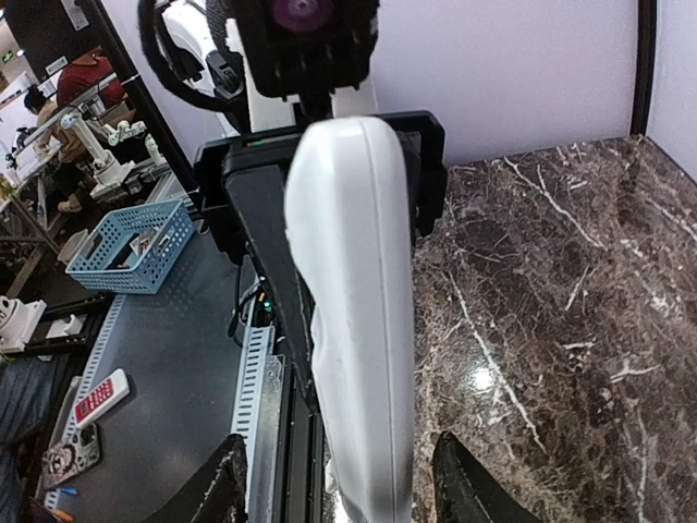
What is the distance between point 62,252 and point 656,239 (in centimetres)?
367.5

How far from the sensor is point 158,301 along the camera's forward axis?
2.179ft

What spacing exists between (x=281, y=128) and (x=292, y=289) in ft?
0.233

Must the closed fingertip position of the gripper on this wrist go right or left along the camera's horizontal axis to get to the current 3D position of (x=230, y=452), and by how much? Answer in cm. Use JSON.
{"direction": "left", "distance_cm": 2.6}

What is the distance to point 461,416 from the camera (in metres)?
0.373

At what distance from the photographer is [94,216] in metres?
2.842

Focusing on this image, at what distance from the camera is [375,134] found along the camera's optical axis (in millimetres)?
59

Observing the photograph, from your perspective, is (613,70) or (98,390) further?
(613,70)

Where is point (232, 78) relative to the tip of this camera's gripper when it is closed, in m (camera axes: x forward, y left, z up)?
(0.141, 0.075, 0.181)

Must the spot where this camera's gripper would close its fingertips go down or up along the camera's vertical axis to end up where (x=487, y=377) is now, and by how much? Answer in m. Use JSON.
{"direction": "down", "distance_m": 0.081}

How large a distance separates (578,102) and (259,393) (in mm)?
801

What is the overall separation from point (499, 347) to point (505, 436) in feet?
0.370

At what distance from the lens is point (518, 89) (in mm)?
611

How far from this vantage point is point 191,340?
22.35 inches

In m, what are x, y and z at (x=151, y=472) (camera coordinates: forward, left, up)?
(0.415, 0.257, -0.289)

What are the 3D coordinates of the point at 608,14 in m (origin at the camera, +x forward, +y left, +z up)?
(0.479, -0.522, 0.480)

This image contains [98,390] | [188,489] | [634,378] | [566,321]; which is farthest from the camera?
[98,390]

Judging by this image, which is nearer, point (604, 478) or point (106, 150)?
point (604, 478)

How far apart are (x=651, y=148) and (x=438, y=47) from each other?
1.612 ft

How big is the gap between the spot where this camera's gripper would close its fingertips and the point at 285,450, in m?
0.359

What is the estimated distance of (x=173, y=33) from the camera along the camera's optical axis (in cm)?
32.7

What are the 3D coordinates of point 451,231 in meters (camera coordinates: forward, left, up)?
(0.571, -0.178, 0.049)

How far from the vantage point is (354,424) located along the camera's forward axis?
0.081 m

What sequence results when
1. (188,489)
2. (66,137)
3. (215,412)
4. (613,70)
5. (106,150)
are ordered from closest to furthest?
(188,489)
(215,412)
(613,70)
(106,150)
(66,137)

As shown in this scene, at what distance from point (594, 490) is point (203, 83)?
64.2cm

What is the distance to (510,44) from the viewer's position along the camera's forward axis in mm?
551

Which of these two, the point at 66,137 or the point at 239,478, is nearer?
the point at 239,478
